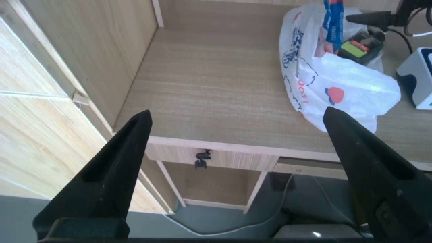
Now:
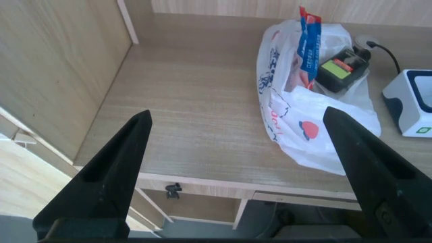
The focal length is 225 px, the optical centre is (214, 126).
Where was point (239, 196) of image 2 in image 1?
[261, 166]
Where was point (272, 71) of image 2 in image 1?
[297, 46]
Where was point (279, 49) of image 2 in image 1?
[302, 28]
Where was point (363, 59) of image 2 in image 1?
[378, 40]
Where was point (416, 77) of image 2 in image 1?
[429, 55]
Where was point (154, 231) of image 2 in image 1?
[168, 214]
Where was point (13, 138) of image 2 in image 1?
[72, 98]
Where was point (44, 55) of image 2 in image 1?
[95, 25]
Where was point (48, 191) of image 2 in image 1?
[81, 162]
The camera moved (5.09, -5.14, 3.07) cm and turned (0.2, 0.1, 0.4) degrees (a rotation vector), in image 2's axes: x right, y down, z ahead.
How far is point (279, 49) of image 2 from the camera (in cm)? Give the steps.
Match in image 1: (302, 28)
Lens distortion: small
Corrected for the turn = (302, 28) rotated by (-0.2, -0.1, -0.4) degrees = (301, 28)
Disparity in x = 301 - 279 = 22 px
Pixels from centre = 301 - 214 = 87 px
Depth = (focal length · move right - pixels from centre · move ahead) / disparity = (225 · 5.09 - 87 · 3.07) / 22 = (1145.25 - 267.09) / 22 = 878.16 / 22 = 39.9 cm
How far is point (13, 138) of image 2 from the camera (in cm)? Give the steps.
Match in image 1: (72, 98)
Lens distortion: small
Corrected for the turn = (72, 98) rotated by (-0.2, -0.1, -0.4) degrees = (71, 100)
Disparity in x = 71 - 13 = 58 px
Pixels from centre = 71 - 214 = -143 px
Depth = (focal length · move right - pixels from centre · move ahead) / disparity = (225 · 5.09 - (-143) · 3.07) / 58 = (1145.25 - (-439.01)) / 58 = 1584.26 / 58 = 27.3 cm
